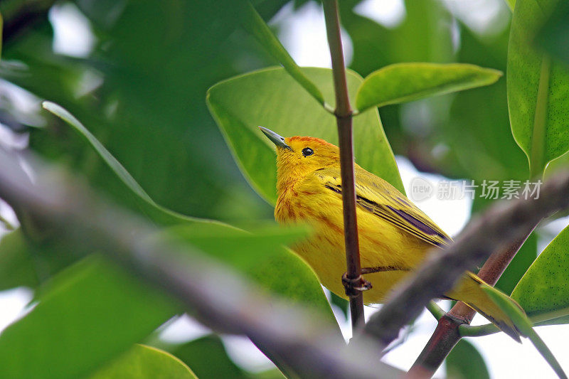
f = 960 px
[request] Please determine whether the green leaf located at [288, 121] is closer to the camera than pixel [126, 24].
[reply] No.
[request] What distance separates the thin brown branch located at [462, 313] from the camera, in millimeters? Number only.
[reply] 347
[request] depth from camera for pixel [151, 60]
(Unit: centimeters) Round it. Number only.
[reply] 30
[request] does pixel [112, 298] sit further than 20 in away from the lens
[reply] No.
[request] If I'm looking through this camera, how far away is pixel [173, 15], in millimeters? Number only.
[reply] 294
